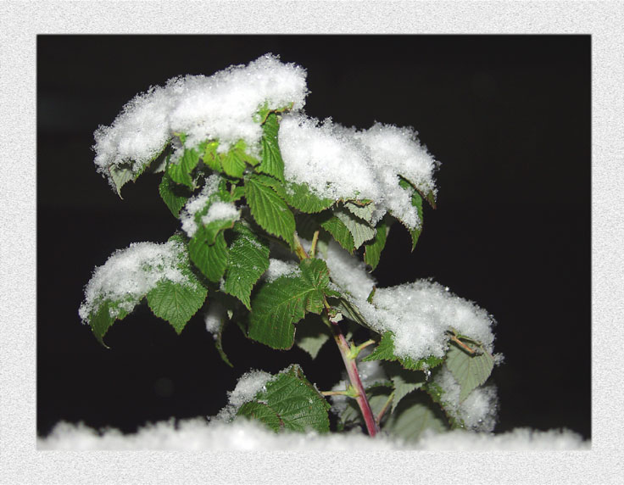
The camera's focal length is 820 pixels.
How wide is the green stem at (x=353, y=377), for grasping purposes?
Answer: 0.3in
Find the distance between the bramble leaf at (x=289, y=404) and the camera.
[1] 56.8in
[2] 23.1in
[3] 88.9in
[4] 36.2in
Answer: [2]
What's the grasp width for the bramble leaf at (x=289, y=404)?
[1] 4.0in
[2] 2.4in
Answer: [2]
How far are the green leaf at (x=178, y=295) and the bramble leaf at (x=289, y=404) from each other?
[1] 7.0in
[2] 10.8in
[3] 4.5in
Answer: [3]
